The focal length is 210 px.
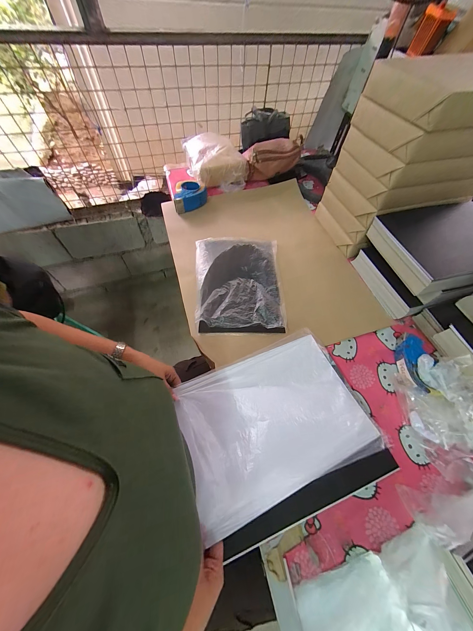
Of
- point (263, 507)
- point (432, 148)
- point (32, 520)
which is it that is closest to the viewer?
point (32, 520)

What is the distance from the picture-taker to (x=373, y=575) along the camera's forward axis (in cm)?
37.9

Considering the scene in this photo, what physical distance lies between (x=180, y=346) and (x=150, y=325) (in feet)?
0.807

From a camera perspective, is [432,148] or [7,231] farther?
[7,231]

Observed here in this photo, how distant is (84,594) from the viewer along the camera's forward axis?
0.133 m

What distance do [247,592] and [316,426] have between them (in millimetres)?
350

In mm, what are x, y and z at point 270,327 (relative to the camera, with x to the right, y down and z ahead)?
(98, 35, 618)

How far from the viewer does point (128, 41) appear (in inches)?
27.30

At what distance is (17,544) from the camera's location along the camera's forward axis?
0.128m

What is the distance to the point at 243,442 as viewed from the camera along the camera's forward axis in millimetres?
395

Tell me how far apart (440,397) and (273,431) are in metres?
0.421

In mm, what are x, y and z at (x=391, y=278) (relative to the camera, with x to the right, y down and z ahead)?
(500, -118, 686)

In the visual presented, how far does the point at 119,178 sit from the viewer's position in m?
2.188

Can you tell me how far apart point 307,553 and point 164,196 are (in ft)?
4.590

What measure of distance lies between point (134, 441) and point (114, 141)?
125.8 cm

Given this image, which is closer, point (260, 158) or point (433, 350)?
point (433, 350)

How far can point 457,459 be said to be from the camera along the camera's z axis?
451mm

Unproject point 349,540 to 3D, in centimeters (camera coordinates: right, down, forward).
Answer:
(21.8, 43.5, 41.0)

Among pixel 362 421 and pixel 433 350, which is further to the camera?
pixel 433 350

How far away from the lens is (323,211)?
0.884m

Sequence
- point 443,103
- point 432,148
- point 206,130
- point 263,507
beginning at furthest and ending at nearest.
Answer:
1. point 206,130
2. point 432,148
3. point 443,103
4. point 263,507

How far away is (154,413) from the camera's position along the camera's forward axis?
255 mm

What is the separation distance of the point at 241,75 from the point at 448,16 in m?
0.703
